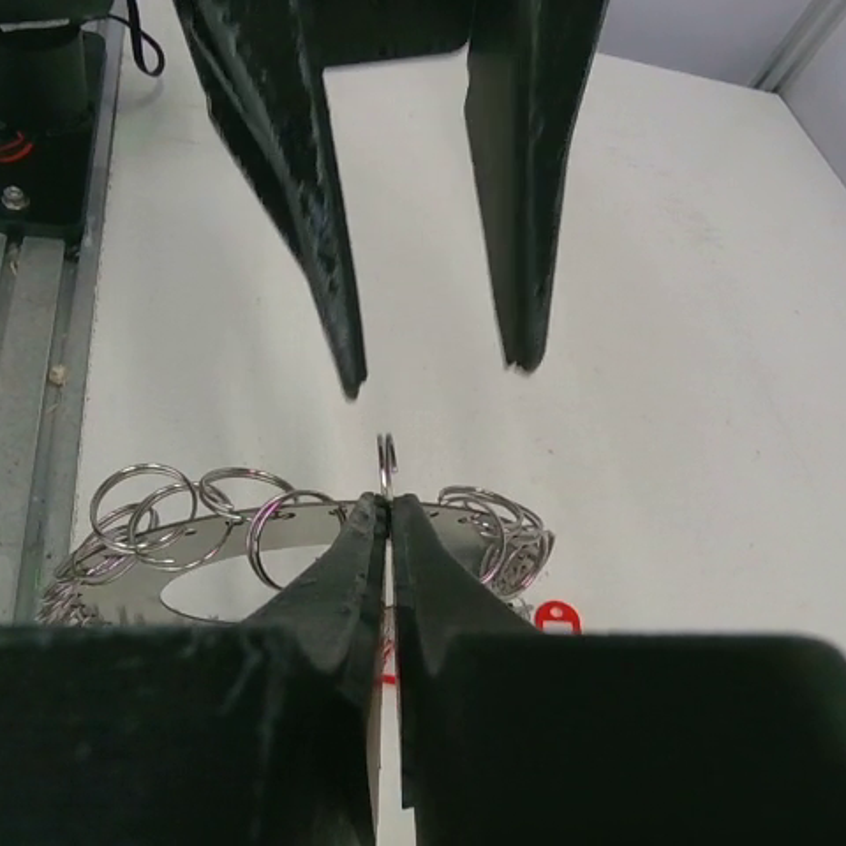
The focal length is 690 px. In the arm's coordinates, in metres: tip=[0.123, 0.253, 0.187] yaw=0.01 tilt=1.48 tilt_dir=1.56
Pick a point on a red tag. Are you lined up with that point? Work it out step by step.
Red tag: at (557, 617)
Spot straight below the gripper: (280, 694)
Offset right in the picture ≈ 0.133 m
Offset up in the picture ≈ 0.045 m
Picture right, in the arm's axes = (cos(yaw), sin(yaw)) = (cos(0.01), sin(0.01)) = (1.000, 0.010)
Picture up, in the arm's axes = (-sin(yaw), cos(yaw)) = (-0.010, 1.000)
Move = offset right · picture right + offset up · picture up = 0.133 · (1.000, 0.010) + 0.045 · (-0.010, 1.000) = (0.133, 0.046) m
Goal = tip + move = (0.123, 0.253) + (0.133, 0.046) = (0.256, 0.299) m
Length of the move = √(0.133² + 0.046²) = 0.141 m
Lined up (within 0.02 m)? 0.141 ≥ 0.02, so no
